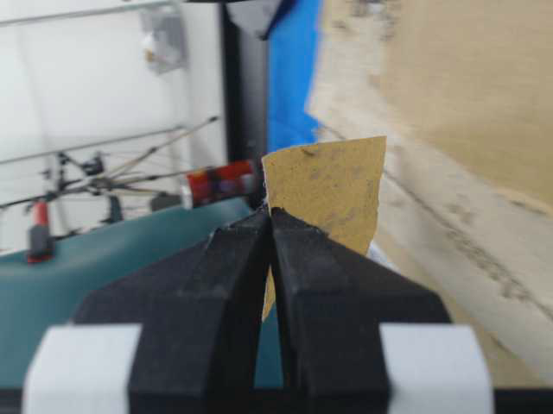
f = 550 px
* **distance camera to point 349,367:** 6 cm
